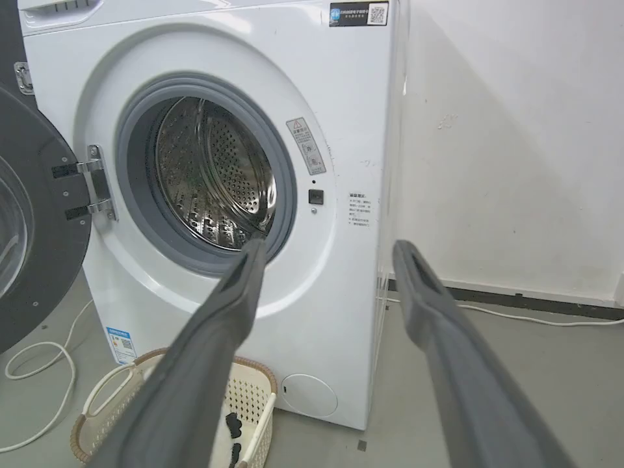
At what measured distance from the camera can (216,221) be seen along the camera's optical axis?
0.83 metres

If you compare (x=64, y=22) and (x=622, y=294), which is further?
(x=622, y=294)

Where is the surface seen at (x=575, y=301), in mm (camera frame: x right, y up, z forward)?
(776, -198, 904)

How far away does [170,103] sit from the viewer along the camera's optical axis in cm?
52.7

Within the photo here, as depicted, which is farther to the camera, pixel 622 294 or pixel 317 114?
pixel 622 294

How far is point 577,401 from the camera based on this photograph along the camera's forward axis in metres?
0.67

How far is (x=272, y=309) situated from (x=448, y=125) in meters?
0.67

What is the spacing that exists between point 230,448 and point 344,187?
0.48m

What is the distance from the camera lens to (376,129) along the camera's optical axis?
1.283ft

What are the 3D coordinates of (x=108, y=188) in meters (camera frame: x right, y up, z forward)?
(-0.372, 0.084, 0.592)

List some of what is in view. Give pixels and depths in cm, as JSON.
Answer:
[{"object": "bare steel drum", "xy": [212, 176], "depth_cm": 84.1}]

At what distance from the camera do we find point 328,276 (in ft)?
1.62

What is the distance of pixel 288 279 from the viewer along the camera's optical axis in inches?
21.28

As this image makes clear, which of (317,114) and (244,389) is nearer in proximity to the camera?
(317,114)

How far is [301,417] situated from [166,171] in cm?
58.6

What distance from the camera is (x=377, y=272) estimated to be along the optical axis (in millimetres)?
468

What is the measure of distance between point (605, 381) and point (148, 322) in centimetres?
104.5

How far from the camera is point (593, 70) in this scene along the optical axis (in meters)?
0.70
